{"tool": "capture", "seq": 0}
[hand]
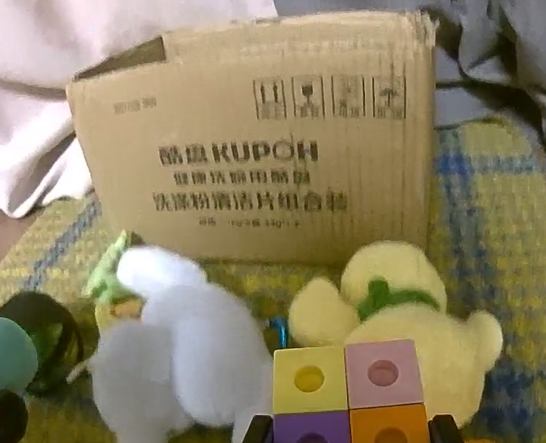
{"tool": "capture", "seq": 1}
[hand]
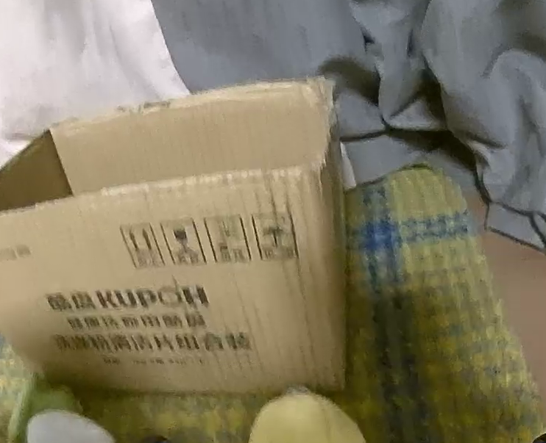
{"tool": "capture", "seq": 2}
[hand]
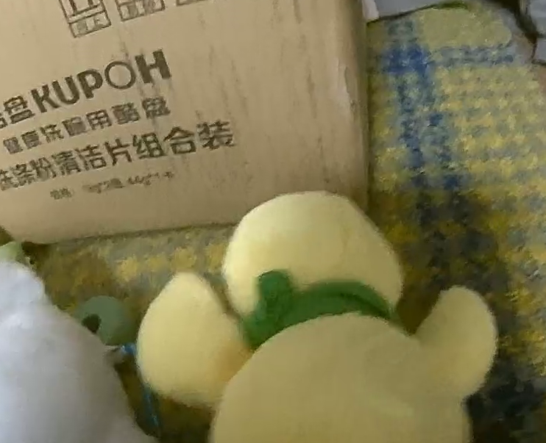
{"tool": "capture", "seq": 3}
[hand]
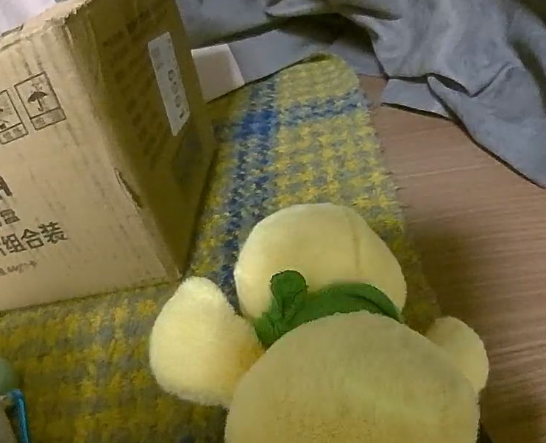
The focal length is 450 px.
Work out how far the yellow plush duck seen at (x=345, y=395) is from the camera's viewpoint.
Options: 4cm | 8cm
8cm
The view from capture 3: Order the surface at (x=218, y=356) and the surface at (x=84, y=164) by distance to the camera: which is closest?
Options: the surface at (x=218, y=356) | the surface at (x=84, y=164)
the surface at (x=218, y=356)
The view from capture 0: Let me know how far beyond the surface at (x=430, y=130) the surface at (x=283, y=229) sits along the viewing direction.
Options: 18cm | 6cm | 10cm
6cm
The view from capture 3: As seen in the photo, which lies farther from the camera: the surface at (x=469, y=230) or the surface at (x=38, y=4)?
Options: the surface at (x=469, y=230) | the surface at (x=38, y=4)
the surface at (x=38, y=4)
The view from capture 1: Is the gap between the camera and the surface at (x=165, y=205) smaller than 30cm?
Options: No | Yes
Yes
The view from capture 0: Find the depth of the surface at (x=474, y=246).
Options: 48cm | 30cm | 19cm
30cm
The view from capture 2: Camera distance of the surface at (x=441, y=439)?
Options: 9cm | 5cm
9cm
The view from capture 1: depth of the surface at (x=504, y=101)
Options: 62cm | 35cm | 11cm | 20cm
35cm
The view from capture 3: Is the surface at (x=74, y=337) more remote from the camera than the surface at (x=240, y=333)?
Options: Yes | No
Yes
